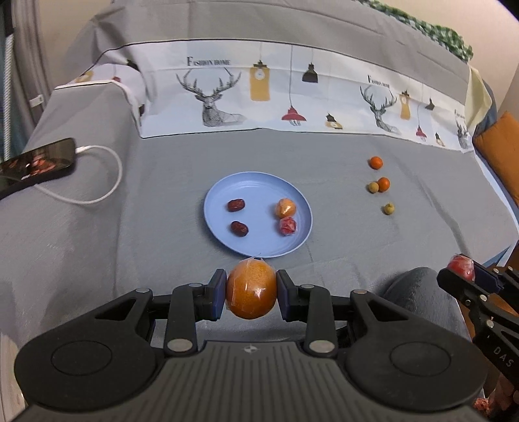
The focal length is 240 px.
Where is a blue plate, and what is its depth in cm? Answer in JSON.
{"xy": [260, 191], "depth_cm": 48.4}
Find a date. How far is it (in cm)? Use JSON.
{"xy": [235, 205], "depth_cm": 43.8}
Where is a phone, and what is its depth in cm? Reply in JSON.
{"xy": [51, 161], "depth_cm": 24.1}
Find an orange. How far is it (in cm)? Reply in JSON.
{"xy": [251, 293], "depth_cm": 12.3}
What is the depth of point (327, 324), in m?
0.070
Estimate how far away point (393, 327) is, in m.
0.062
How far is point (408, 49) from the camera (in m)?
0.619
